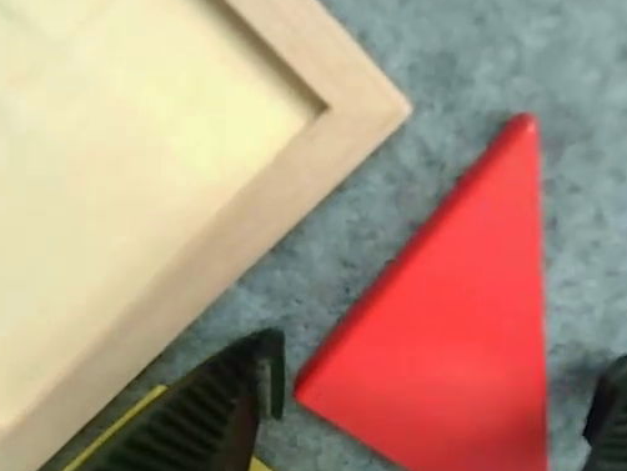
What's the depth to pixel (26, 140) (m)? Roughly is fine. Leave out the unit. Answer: 0.10
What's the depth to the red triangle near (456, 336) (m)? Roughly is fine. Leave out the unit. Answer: 0.10
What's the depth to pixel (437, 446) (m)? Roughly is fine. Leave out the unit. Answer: 0.11
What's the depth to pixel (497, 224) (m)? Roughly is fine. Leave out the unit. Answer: 0.10
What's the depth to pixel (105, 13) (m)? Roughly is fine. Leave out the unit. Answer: 0.09
